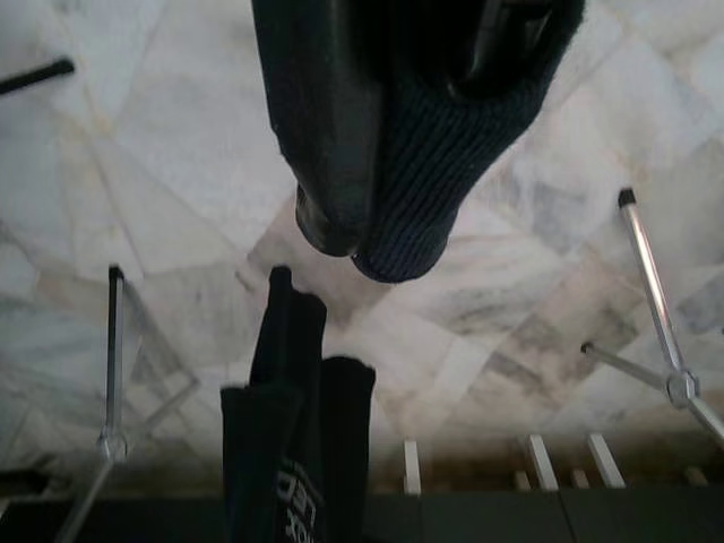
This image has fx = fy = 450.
At what distance from the camera does point (x=570, y=329) appear? Round it. Write numbers in words.
forty-three inches
Tell me which of point (x=408, y=178) and point (x=243, y=308) is more distant from the lens.
point (x=243, y=308)
how far apart point (x=537, y=199) and point (x=408, y=178)
Round it. Write numbers in words.
thirty-five inches
Is point (x=183, y=229) further away from the camera than point (x=216, y=365)?
no
Depth estimate for point (x=537, y=199), please. Round it. Write numbers in words.
thirty-five inches
At what distance from the camera does point (x=553, y=162) appear? Round it. Write numbers in words.
thirty-three inches
